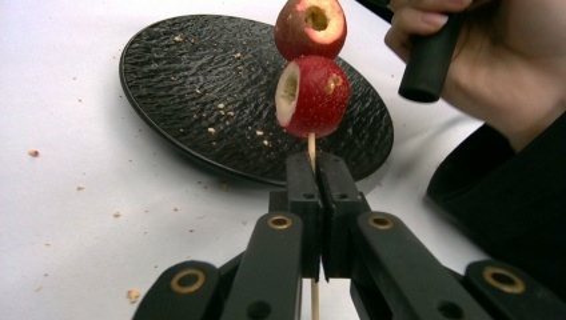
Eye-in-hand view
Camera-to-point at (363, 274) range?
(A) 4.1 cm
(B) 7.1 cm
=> B
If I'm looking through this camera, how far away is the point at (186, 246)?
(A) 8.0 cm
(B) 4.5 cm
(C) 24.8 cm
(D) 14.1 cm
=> D
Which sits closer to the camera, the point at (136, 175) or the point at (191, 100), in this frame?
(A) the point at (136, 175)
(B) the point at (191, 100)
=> A
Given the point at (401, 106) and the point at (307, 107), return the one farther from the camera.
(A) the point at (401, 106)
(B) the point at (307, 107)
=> A
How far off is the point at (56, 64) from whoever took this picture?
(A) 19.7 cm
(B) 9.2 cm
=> A
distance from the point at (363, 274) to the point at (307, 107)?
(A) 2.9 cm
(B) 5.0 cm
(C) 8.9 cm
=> B
